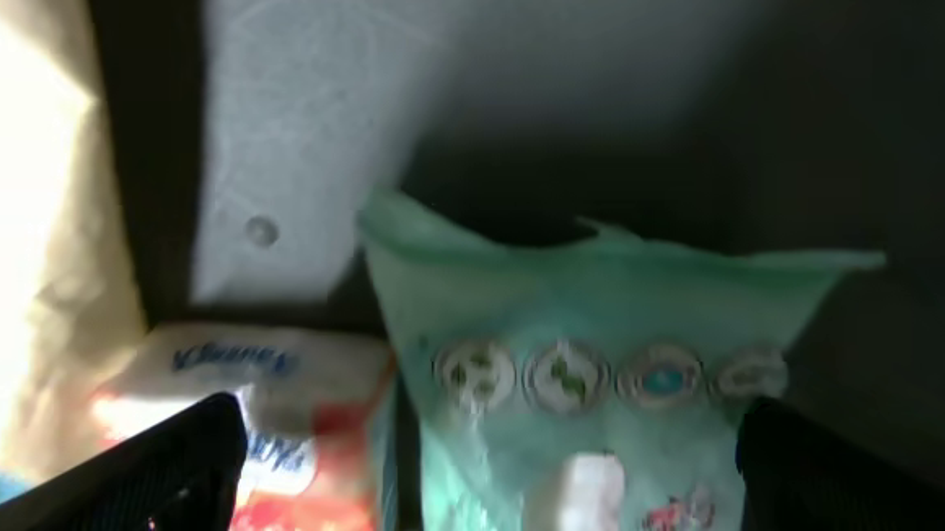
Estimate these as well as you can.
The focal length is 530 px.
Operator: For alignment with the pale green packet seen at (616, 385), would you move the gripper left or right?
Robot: right
